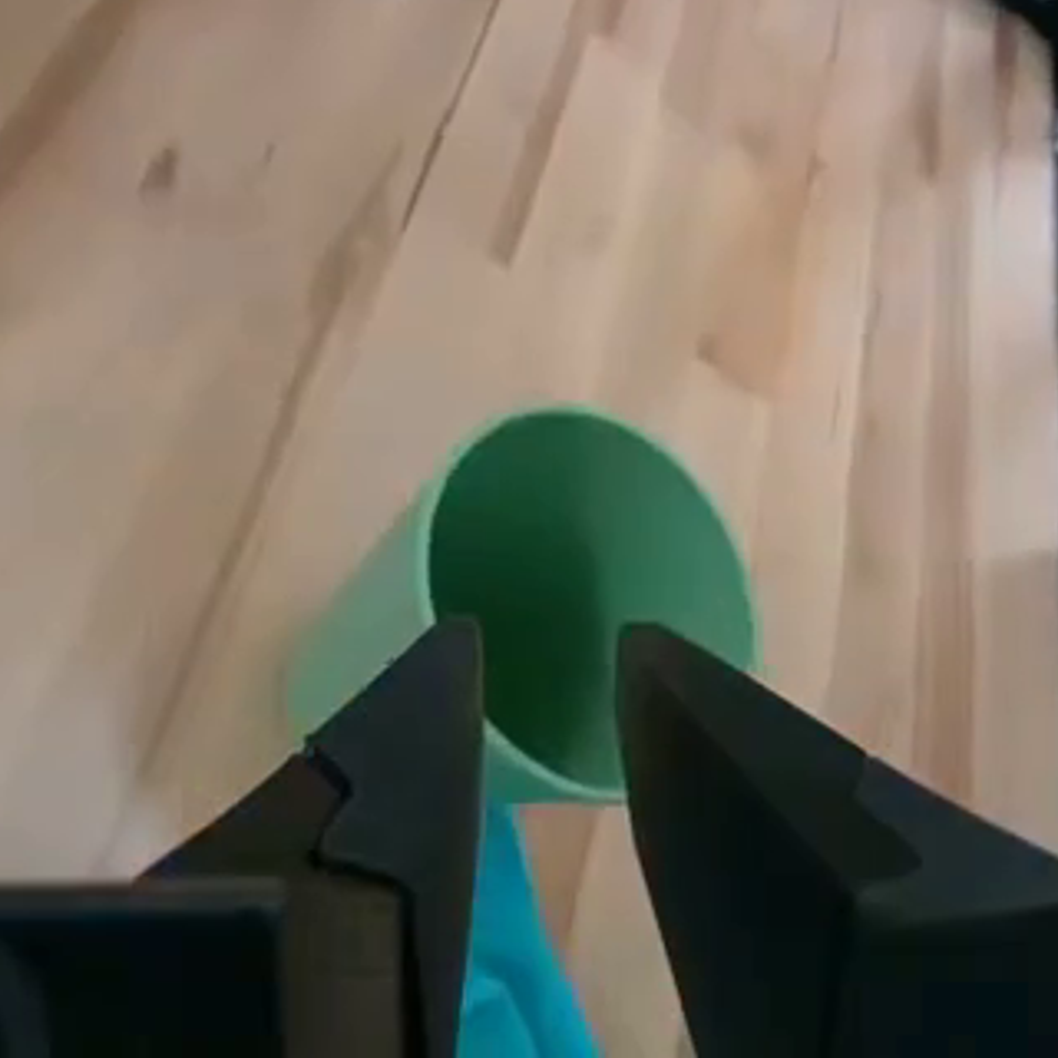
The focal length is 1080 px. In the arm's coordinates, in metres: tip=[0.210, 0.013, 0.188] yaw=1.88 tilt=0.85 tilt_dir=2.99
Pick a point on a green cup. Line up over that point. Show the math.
Green cup: pixel (563, 583)
Spot straight below the gripper: (148, 812)
Offset right in the image ≈ 0.088 m
Offset up in the image ≈ 0.057 m
Image right, in the arm's axes = (cos(yaw), sin(yaw)) = (cos(1.88), sin(1.88)) = (-0.304, 0.953)
Image up, in the arm's axes = (-sin(yaw), cos(yaw)) = (-0.953, -0.304)
Move = offset right * image right + offset up * image up = 0.088 * (-0.304, 0.953) + 0.057 * (-0.953, -0.304) = (-0.081, 0.067) m
New position = tip + move = (0.210, 0.013) + (-0.081, 0.067) = (0.129, 0.080) m
Length of the move = sqrt((-0.081)^2 + 0.067^2) = 0.105 m
Lined up before moving (within 0.02 m)? 0.105 >= 0.02, so no
